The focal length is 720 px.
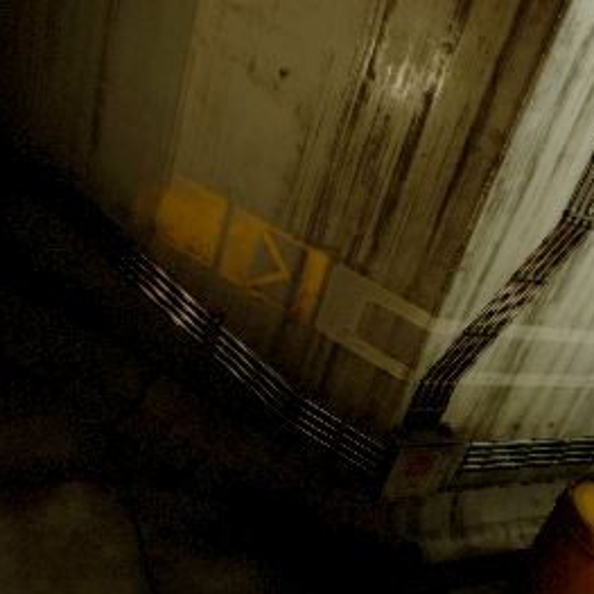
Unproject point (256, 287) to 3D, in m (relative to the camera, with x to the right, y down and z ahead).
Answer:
(-0.26, -0.04, 5.50)

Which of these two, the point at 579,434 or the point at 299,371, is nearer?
the point at 299,371

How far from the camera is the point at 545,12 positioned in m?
3.95

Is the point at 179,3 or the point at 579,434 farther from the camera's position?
the point at 579,434

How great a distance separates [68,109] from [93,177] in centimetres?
51

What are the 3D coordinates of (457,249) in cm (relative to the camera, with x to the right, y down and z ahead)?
(103, -29, 454)

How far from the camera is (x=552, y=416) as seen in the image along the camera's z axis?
5.76 meters

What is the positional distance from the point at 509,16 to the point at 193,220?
8.84 ft

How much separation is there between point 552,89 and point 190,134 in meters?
2.58

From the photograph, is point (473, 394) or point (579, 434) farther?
point (579, 434)

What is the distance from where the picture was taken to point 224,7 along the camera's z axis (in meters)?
5.09

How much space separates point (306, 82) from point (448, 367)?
82.2 inches

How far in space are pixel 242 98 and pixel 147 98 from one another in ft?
2.70

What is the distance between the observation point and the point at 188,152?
5544 millimetres

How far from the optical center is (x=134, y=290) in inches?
244

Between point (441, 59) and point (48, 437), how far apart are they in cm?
397

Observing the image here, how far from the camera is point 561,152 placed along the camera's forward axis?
4.36m

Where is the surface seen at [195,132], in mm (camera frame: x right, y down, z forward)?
(-660, -1125, 5468)

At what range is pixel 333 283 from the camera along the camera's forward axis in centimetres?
512

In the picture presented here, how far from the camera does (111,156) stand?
5.96 meters

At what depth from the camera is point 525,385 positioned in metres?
5.42
